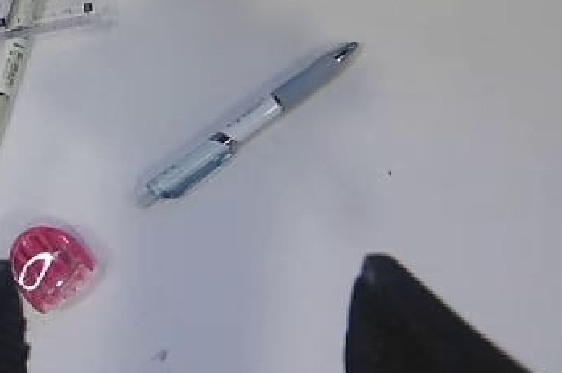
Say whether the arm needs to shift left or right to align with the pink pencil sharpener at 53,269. Easy: left.
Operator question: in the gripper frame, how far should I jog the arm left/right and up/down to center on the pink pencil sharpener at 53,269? Go 6.1cm to the left and 16.7cm down.
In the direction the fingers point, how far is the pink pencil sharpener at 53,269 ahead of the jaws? 23.8cm in the pointing direction.
